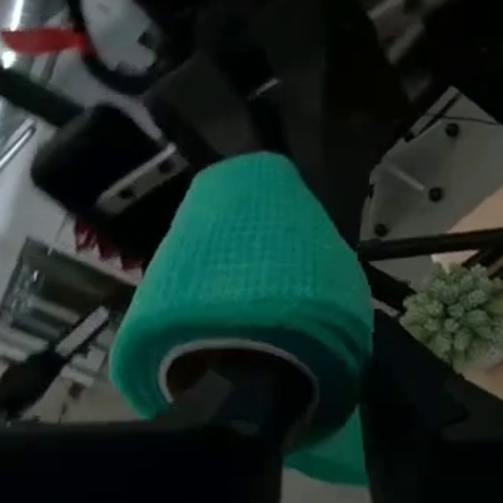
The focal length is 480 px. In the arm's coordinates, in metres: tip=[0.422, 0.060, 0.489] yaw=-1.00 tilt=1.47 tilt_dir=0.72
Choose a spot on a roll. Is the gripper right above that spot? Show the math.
Roll: pixel (244, 287)
Spot straight below the gripper: (324, 326)
Error right in the picture: about 0.009 m (as if seen from straight overhead; perspective puts the point's pixel left of the landing spot)
Error up in the picture: about -0.015 m (as if seen from straight overhead; perspective puts the point's pixel above the landing spot)
Picture right, in the arm's axes = (cos(yaw), sin(yaw)) = (cos(-1.00), sin(-1.00)) = (0.540, -0.841)
Picture up, in the arm's axes = (-sin(yaw), cos(yaw)) = (0.841, 0.540)
Move = error right * picture right + error up * picture up = 0.009 * (0.540, -0.841) + (-0.015) * (0.841, 0.540) = (-0.008, -0.016) m
New position = tip + move = (0.422, 0.060) + (-0.008, -0.016) = (0.414, 0.044) m
Distance to move = sqrt((-0.008)^2 + (-0.016)^2) = 0.018 m
Lined up (within 0.02 m)? 0.018 < 0.02, so yes
